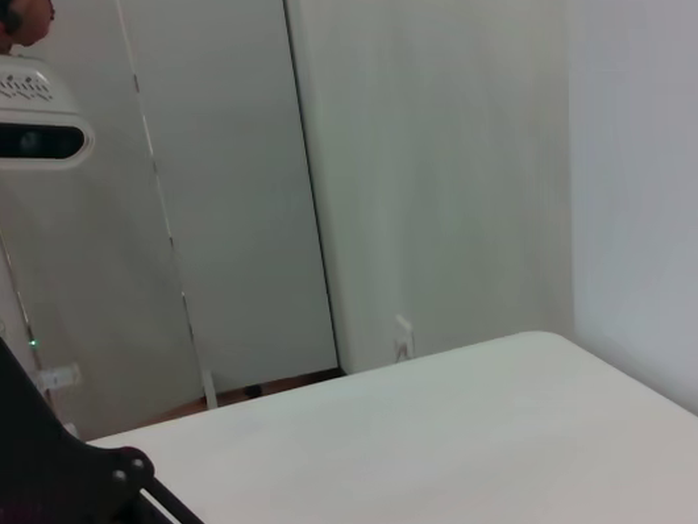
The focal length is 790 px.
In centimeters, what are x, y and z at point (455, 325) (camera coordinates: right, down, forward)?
(19.3, 11.7, 144.8)

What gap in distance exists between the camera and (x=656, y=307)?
63.6cm

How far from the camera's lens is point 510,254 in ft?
3.88

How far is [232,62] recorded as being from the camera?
2.03 meters

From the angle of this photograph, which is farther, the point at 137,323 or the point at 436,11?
the point at 137,323

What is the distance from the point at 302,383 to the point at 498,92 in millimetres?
1447

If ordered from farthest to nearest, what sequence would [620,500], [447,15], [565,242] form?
[447,15]
[565,242]
[620,500]

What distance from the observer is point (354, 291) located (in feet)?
6.67

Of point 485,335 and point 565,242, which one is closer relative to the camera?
point 565,242

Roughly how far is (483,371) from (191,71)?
5.023ft

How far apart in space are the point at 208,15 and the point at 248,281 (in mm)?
714

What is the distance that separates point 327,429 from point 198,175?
5.159 feet

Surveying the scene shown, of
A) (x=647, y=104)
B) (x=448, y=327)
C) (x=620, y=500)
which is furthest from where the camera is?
(x=448, y=327)

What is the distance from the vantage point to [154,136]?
205.8 centimetres

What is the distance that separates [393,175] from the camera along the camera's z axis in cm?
158.1

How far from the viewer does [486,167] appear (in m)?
1.20

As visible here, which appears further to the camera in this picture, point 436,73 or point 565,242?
point 436,73

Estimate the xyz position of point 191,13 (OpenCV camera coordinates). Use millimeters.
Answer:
(-384, -607, 1977)

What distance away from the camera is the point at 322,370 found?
238.8 cm

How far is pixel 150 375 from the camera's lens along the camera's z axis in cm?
227.6

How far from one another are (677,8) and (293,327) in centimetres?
186.0

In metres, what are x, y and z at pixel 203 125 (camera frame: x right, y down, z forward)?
(-0.375, -0.352, 2.074)

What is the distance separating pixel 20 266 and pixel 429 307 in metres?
1.12
